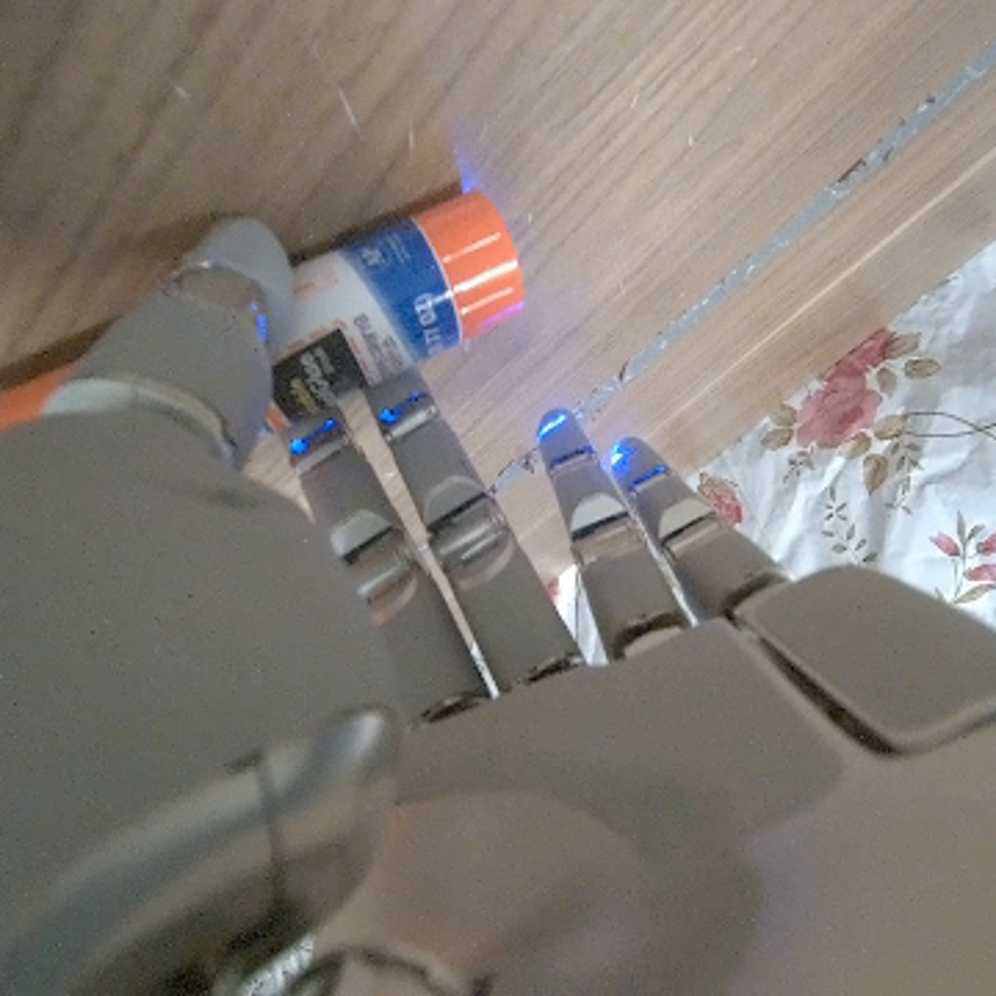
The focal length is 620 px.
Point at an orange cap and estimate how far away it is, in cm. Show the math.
Position in the image: (460, 222)
Edges: (446, 274), (513, 247)
Span in the image = sqrt((513 - 446)**2 + (274 - 247)**2) = 72 px
Physical span ~ 1.6 cm
Depth = focal length * physical span / span in the image = 620 * 1.6 / 72 = 13.8 cm
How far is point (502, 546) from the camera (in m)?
0.116
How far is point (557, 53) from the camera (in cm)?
12.8
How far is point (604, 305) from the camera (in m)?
0.220
